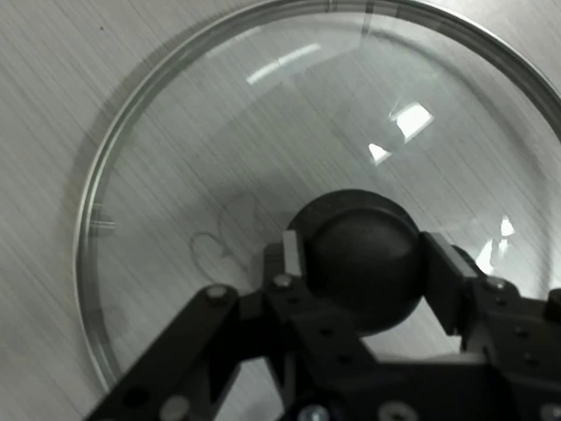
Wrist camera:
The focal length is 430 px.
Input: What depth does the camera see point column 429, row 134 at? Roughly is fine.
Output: 9in.
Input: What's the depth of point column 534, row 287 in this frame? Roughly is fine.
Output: 9in.
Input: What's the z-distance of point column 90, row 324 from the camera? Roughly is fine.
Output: 8in.
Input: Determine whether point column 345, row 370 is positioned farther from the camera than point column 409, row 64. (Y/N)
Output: N.
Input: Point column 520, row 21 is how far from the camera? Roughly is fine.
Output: 9in.
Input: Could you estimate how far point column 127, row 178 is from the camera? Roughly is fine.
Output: 8in.
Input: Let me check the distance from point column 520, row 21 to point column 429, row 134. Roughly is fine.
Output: 3in.
